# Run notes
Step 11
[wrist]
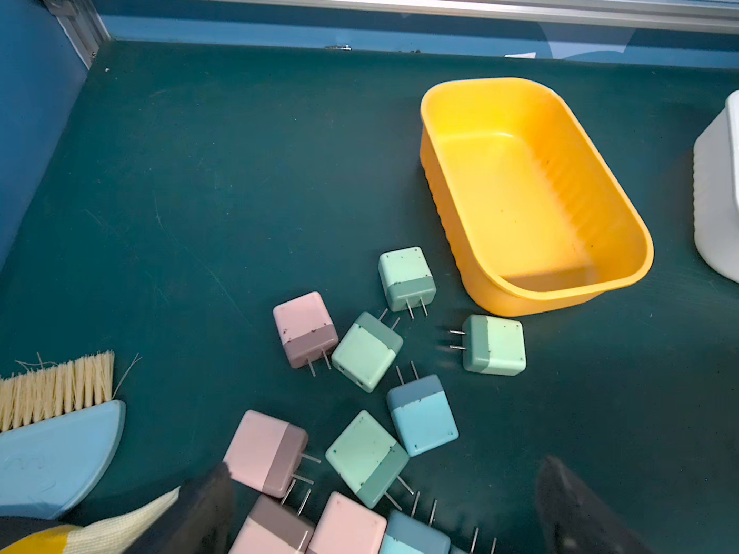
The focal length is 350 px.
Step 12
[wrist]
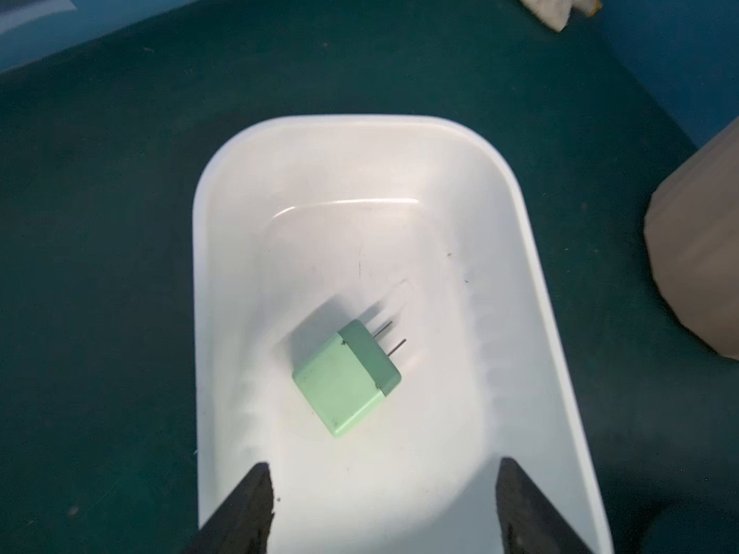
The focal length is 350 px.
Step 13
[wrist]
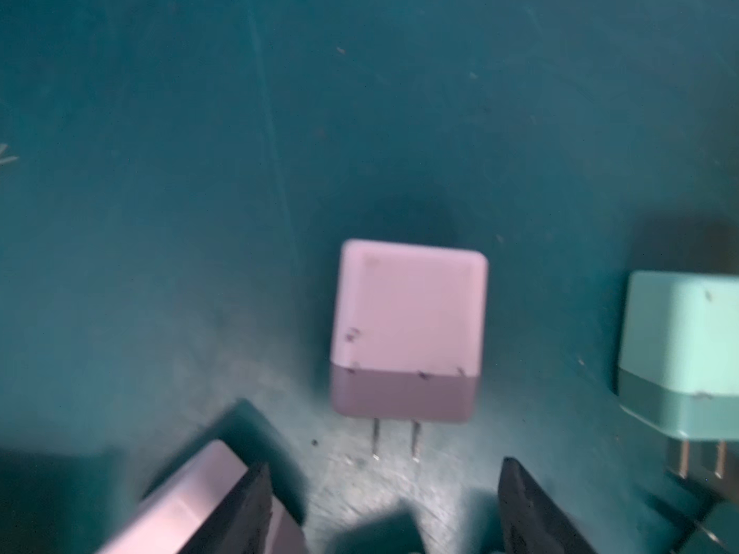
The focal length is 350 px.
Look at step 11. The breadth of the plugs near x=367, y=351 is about 4.0cm.
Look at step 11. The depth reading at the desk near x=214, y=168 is 35.9cm.
